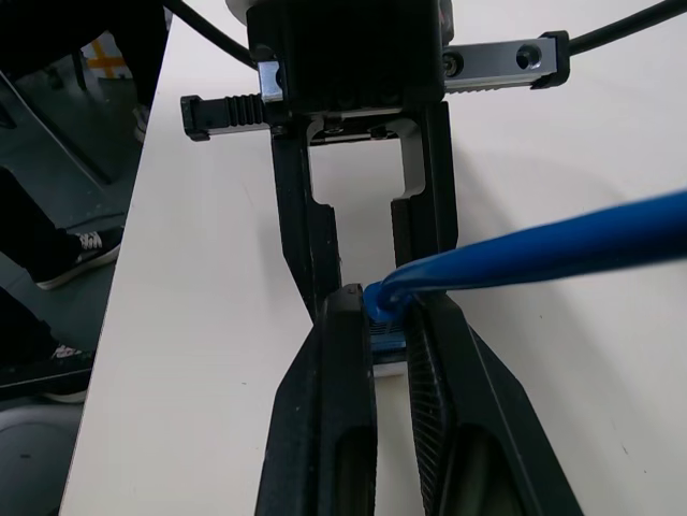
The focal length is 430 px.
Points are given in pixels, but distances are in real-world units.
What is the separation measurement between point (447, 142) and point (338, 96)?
33 millimetres

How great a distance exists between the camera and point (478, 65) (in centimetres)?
12.0

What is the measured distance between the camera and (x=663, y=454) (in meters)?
0.14

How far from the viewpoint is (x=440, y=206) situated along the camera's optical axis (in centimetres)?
12.2

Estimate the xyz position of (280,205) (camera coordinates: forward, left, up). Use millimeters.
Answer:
(123, 16, 15)

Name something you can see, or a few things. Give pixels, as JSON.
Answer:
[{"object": "blue cable", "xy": [559, 243]}]

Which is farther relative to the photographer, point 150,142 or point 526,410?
point 150,142

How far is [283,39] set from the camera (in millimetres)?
106

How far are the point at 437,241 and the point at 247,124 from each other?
0.215 ft

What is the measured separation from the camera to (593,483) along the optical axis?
5.25 inches

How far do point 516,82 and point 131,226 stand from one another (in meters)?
0.19

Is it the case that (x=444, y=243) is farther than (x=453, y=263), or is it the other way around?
(x=444, y=243)

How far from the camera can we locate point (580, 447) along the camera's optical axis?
13.9 cm

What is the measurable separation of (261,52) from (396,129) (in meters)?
0.04

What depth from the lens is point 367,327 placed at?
7.6 centimetres

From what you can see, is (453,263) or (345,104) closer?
(453,263)

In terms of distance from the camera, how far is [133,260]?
7.96 inches

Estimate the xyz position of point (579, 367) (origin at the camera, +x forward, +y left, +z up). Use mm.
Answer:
(154, -89, -41)
